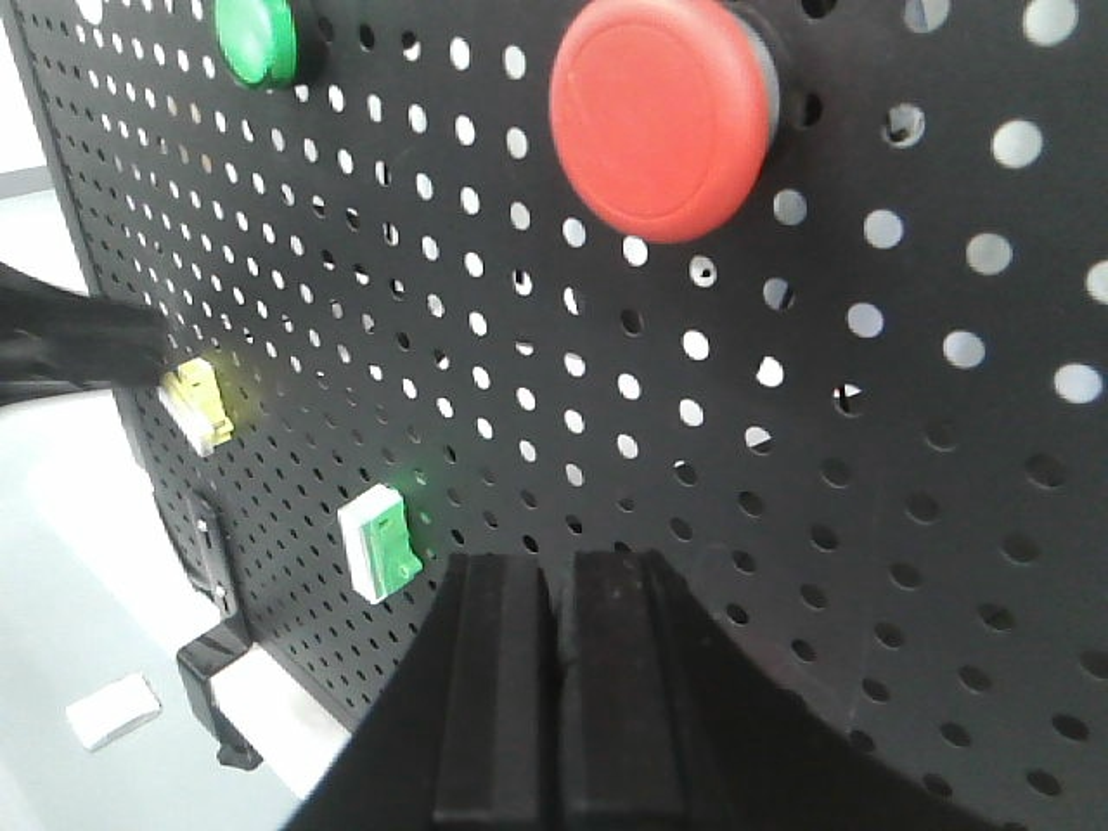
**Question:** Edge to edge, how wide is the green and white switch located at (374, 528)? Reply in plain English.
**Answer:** My estimate is 2.1 centimetres.

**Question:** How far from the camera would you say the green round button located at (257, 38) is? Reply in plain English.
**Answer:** Somewhere near 21.2 centimetres.

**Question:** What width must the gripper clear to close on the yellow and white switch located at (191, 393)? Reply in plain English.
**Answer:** Looks like 2.2 centimetres.

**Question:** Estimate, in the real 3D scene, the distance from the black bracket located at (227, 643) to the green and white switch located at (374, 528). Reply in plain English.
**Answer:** 24.6 centimetres or so.

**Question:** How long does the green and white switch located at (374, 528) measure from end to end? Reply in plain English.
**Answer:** That's around 3.7 centimetres.

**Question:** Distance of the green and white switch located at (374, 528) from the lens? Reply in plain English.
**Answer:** Estimated at 28.1 centimetres.

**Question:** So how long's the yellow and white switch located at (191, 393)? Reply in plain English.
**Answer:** Looks like 3.7 centimetres.

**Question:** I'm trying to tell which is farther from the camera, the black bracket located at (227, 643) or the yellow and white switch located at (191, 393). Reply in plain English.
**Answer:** The black bracket sits farther back.

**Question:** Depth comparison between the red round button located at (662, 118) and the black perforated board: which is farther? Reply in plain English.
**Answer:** Probably the black perforated board.

